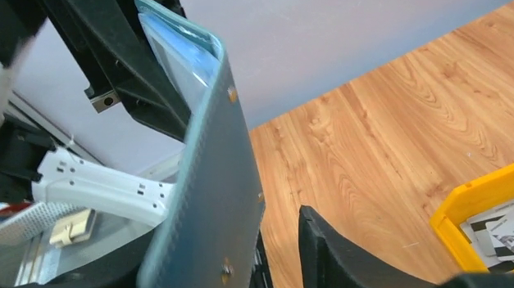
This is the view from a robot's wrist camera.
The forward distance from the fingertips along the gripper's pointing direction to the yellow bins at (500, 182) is 18.3 centimetres.
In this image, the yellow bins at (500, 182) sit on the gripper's right.
